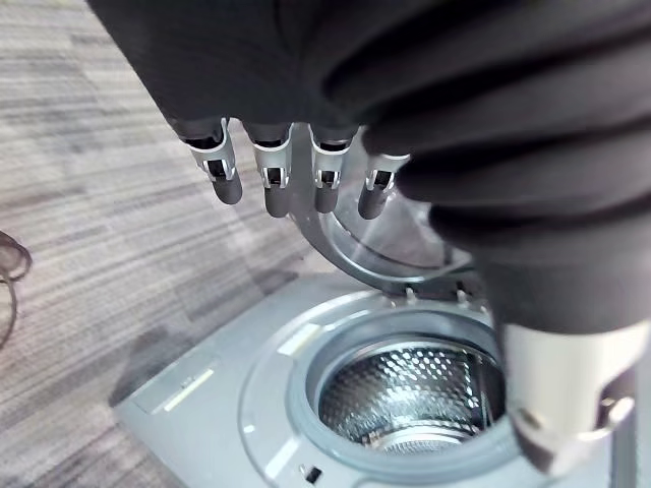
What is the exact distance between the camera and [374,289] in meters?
0.61

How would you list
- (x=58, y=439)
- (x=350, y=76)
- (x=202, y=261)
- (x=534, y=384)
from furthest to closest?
(x=202, y=261) > (x=58, y=439) > (x=534, y=384) > (x=350, y=76)

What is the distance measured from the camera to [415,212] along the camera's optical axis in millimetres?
504

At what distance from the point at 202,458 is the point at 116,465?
0.685 feet

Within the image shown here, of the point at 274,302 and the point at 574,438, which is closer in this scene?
the point at 574,438

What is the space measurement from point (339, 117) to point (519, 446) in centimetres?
12.8

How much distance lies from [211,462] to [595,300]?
0.47m

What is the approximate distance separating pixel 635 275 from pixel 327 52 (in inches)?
2.87

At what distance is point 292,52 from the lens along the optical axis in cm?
6.3

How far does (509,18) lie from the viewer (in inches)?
1.71

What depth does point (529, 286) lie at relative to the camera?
0.07 meters

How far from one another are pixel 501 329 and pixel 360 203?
0.11m

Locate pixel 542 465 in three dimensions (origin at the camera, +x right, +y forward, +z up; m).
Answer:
(0.074, 0.107, -0.075)

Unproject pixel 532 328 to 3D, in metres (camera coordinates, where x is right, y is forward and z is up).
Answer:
(0.050, 0.076, -0.019)

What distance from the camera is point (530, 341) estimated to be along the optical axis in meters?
0.08

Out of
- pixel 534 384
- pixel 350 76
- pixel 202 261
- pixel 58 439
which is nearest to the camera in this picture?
pixel 350 76

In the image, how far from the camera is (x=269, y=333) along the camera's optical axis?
632 mm

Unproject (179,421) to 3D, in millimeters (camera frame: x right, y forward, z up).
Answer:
(-242, 487, -266)

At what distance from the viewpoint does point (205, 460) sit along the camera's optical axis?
39.7cm

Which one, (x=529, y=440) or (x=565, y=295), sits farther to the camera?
(x=529, y=440)

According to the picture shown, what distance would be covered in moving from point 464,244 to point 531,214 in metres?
0.02

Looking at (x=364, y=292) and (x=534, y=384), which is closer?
(x=534, y=384)

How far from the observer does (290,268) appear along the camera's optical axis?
0.78m
